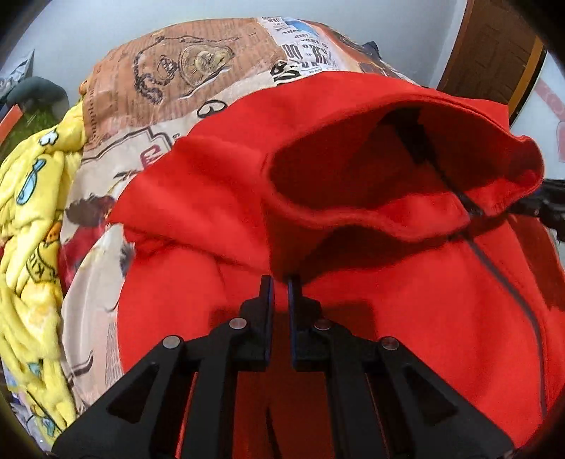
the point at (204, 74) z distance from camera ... 328 millimeters
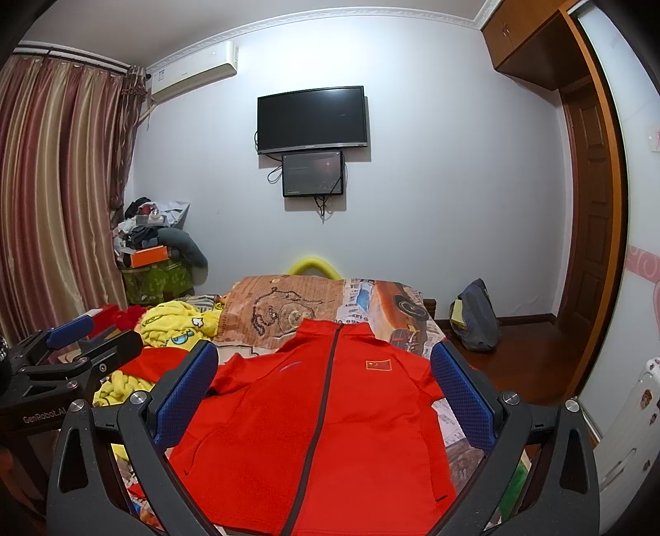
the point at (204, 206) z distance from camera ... 1746 millimeters
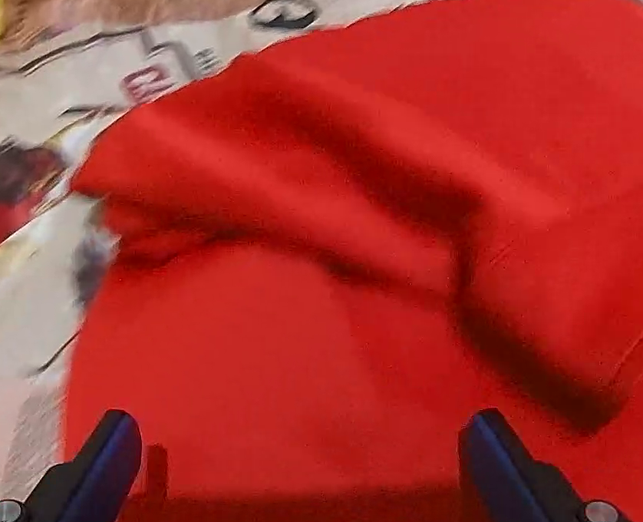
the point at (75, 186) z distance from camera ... 198 millimeters
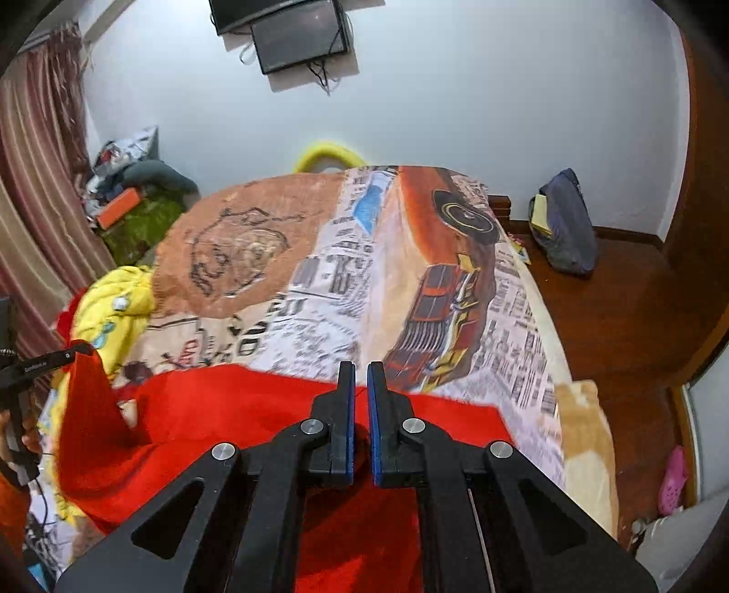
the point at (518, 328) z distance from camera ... 321 millimeters
